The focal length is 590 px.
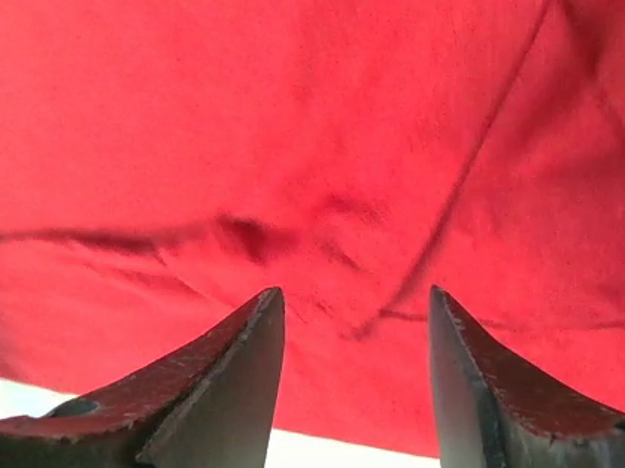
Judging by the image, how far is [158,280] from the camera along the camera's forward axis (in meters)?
0.312

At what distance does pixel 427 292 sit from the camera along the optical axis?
0.214 meters

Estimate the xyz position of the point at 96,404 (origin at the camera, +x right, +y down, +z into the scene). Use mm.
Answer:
(-29, 23, 81)

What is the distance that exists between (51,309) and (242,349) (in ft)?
1.079

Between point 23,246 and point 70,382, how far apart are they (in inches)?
4.16

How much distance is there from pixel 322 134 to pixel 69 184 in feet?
0.563

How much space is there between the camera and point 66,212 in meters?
0.336

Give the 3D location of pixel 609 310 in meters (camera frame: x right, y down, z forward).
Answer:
(0.093, 0.024, 0.175)

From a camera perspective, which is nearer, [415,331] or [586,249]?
[586,249]

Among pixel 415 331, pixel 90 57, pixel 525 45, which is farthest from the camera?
pixel 90 57

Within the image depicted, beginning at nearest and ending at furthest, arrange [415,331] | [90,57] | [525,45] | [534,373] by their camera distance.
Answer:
[534,373] → [525,45] → [415,331] → [90,57]

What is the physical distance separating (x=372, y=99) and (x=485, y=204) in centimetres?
5.2

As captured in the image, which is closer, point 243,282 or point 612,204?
point 612,204

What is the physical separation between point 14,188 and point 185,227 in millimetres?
141

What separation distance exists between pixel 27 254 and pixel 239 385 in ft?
1.059

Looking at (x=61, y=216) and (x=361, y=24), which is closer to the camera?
(x=361, y=24)

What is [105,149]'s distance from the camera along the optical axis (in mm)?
293

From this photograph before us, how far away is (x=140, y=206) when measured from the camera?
11.58 inches

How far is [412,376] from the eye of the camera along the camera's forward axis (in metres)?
0.236

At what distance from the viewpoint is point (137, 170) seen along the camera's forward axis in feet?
0.933

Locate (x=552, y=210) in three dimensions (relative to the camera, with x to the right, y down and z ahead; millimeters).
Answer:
(74, -7, 173)

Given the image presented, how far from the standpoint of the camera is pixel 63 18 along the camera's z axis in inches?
10.67

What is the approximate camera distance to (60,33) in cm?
27.6
